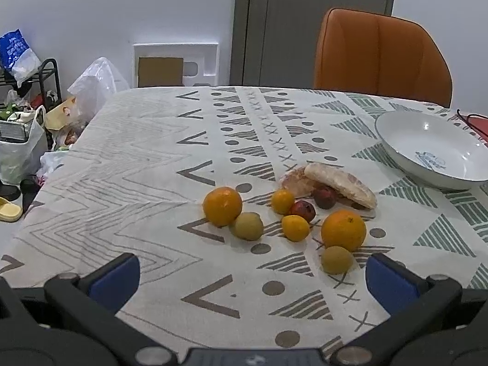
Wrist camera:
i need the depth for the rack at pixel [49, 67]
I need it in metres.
1.593 metres
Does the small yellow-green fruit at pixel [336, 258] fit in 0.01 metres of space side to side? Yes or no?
no
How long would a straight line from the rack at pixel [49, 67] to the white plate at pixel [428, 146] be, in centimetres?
187.4 centimetres
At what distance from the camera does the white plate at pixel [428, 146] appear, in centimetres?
50.2 centimetres
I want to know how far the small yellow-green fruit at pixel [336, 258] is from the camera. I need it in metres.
0.285 metres
